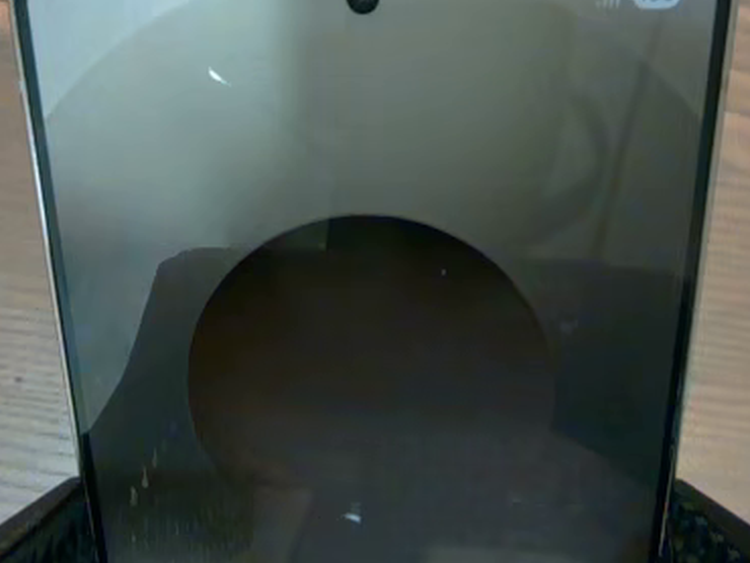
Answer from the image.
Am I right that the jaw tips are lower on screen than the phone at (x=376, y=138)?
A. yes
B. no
A
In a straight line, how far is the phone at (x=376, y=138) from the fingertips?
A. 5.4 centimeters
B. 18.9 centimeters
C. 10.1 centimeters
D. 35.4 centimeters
A
